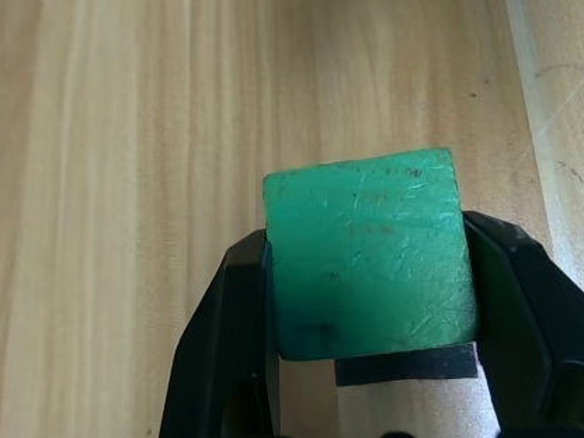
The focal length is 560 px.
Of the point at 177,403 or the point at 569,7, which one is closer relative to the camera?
the point at 177,403

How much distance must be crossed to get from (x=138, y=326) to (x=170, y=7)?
152 mm

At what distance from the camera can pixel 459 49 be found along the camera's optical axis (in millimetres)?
233

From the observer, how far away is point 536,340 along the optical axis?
87mm

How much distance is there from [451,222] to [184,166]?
15.1 cm

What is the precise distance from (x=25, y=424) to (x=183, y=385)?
174mm

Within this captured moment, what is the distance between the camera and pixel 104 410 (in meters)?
0.220

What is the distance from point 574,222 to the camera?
0.672 feet

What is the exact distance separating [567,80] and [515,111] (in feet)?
0.079

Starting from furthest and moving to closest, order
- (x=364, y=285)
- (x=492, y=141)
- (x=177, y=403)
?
(x=492, y=141) > (x=364, y=285) > (x=177, y=403)

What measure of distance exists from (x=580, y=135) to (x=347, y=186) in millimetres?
134

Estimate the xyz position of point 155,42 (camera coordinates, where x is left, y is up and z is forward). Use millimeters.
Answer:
(65, 84, 264)

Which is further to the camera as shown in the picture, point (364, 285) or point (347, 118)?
point (347, 118)

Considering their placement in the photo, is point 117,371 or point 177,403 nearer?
point 177,403

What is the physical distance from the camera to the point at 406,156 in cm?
12.6

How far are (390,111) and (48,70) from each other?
168mm

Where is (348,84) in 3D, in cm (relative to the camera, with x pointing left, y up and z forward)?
(-2.4, 5.8, 23.9)

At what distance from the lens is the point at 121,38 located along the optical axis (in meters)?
0.269

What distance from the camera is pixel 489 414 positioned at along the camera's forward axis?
0.630ft

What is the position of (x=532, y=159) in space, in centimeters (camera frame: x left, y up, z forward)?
(-9.3, 2.3, 21.4)

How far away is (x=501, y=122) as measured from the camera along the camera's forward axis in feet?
0.725

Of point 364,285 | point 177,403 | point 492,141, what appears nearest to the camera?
point 177,403

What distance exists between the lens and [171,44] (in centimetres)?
26.2
